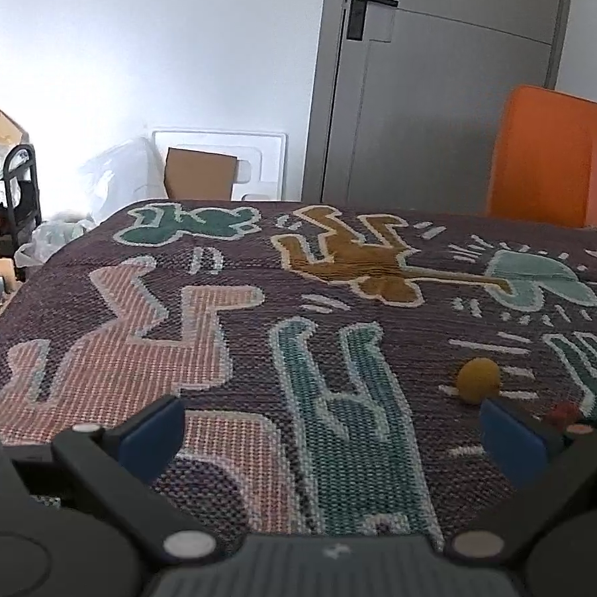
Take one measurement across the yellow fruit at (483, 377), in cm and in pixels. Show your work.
True span ~ 2.7 cm
Edge pixels: (456, 390), (500, 370)
Span in pixels = sqrt((500 - 456)**2 + (390 - 370)**2) = 48 px
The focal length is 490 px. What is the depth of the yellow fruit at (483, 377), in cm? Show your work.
Distance from the camera = focal length * true span / span in pixels = 490 * 2.7 / 48 = 27.6 cm
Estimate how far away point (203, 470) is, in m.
0.203
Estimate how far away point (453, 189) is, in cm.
179.5
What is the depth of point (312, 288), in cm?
35.4
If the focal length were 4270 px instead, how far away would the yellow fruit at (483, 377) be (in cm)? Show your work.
Distance from the camera = focal length * true span / span in pixels = 4270 * 2.7 / 48 = 240.2 cm
